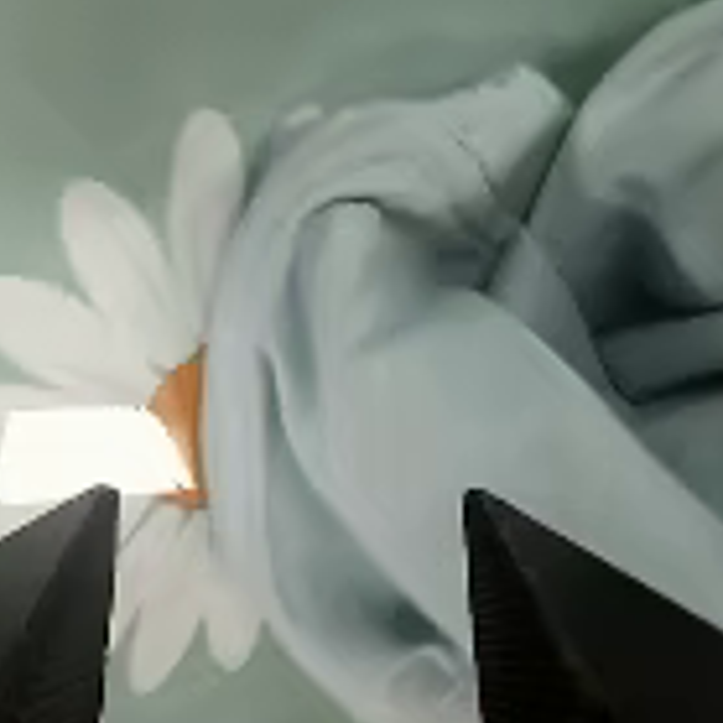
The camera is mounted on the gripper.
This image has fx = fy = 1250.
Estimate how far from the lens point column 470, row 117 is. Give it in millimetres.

230 millimetres.

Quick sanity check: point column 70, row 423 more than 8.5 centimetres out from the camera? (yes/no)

Yes.

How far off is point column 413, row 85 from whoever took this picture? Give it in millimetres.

221 millimetres.

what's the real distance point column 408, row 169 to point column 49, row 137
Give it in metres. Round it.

0.07 metres.

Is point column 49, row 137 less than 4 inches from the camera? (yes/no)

No.

